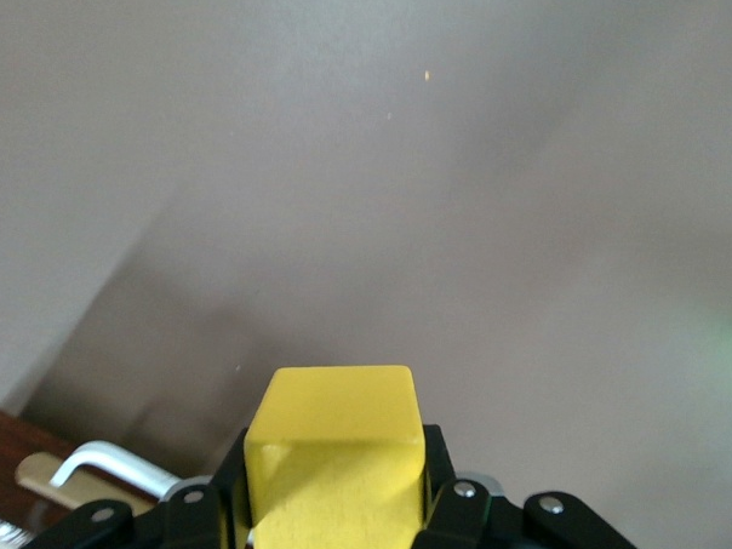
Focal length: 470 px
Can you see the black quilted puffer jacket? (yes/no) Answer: no
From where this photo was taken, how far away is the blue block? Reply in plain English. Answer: I can't answer that: there isn't a blue block in the photo.
